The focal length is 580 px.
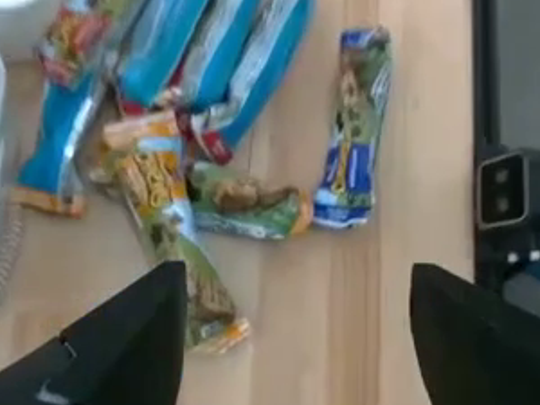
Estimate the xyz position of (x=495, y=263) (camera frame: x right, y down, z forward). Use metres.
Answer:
(0.144, 0.039, 0.379)

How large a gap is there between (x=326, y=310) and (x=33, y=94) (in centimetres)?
21.4

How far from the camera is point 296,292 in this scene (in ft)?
1.146

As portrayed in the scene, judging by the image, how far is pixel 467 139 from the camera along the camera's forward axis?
1.296 feet

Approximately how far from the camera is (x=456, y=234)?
38.1cm

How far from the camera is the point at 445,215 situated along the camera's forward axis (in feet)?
1.251

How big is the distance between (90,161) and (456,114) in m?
0.240

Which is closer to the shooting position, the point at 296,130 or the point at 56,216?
the point at 56,216

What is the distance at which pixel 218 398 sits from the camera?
0.328 metres

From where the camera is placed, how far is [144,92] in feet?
1.071

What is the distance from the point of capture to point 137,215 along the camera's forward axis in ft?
1.021

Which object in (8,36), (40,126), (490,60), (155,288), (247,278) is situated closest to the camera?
(155,288)

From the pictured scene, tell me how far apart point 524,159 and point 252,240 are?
16.6 cm

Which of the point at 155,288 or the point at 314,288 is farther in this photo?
the point at 314,288

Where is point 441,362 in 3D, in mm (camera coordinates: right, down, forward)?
(27, 25, 93)

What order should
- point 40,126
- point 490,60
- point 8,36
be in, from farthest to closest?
1. point 490,60
2. point 40,126
3. point 8,36

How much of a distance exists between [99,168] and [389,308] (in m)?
0.191

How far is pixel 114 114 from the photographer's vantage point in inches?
13.27

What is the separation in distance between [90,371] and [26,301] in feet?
0.902

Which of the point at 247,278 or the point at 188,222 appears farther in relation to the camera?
the point at 247,278

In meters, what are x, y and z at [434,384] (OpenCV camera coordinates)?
(0.026, 0.029, 0.096)

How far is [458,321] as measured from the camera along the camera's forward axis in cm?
8.6

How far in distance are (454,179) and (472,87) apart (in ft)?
0.223
